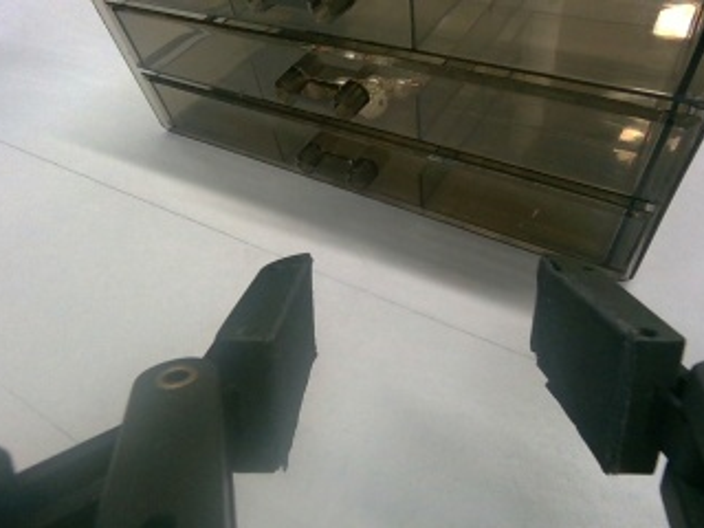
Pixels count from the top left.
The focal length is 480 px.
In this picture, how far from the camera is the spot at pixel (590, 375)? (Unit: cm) ~8cm.
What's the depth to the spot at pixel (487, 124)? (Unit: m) ~0.15m.
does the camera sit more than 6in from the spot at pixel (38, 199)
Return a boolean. True
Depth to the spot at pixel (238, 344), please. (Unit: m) ~0.07m.
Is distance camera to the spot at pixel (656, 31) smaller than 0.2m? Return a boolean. True
